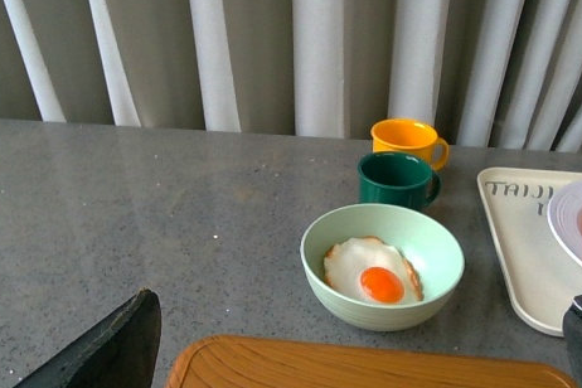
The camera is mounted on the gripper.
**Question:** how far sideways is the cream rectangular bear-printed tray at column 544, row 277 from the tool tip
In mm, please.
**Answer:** 203 mm to the right to line up with the cream rectangular bear-printed tray.

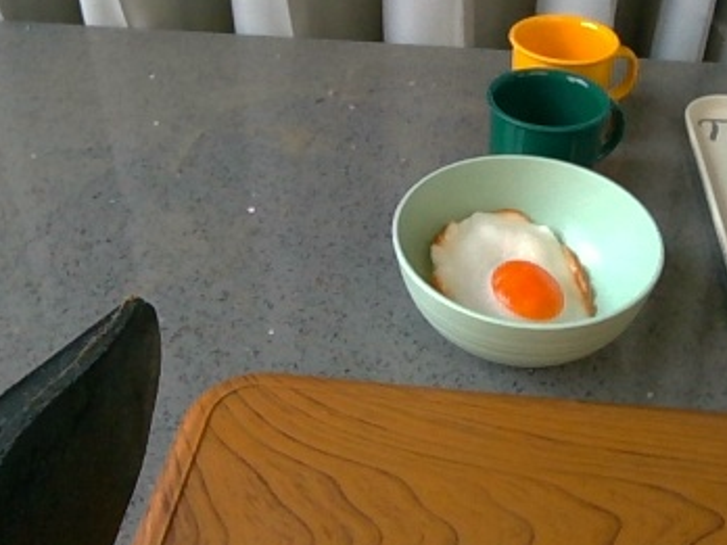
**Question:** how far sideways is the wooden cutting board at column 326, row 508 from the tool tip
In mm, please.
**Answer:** 41 mm to the left to line up with the wooden cutting board.

